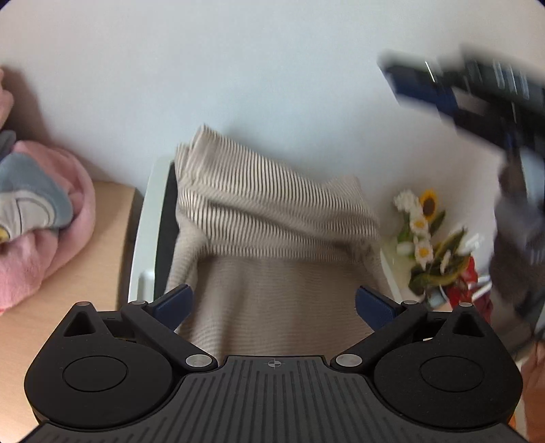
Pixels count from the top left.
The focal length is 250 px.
How far into the scene is pixel (199, 99), counting from the camera?
A. 64 centimetres
B. 46 centimetres
C. 33 centimetres
C. 33 centimetres
How far into the scene is the worktop seen at (99, 259), counting from the camera?
A. 31 centimetres
B. 224 centimetres
C. 116 centimetres
D. 60 centimetres
A. 31 centimetres
How far into the scene is pixel (128, 198), counting from the camera?
A. 82 centimetres
B. 40 centimetres
C. 166 centimetres
B. 40 centimetres
How far into the scene is pixel (112, 269), counting from the camera?
A. 31 centimetres
B. 17 centimetres
A. 31 centimetres
How far into the scene is pixel (269, 16), counting from the camera?
A. 25 centimetres
B. 15 centimetres
A. 25 centimetres
How far into the scene is pixel (140, 97), counting from the camera?
A. 21 centimetres
B. 30 centimetres
B. 30 centimetres
